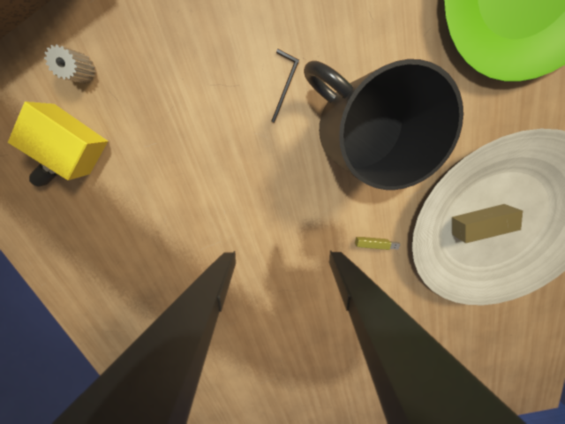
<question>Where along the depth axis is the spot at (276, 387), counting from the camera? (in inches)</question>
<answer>15.4</answer>
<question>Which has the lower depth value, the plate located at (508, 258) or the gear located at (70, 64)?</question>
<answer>gear</answer>
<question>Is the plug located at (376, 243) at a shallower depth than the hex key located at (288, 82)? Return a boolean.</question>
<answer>false</answer>
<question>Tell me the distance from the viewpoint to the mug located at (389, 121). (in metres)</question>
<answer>0.246</answer>
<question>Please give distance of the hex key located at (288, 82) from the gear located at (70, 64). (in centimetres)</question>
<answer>18.8</answer>
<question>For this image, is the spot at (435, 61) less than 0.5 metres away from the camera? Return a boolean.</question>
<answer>true</answer>
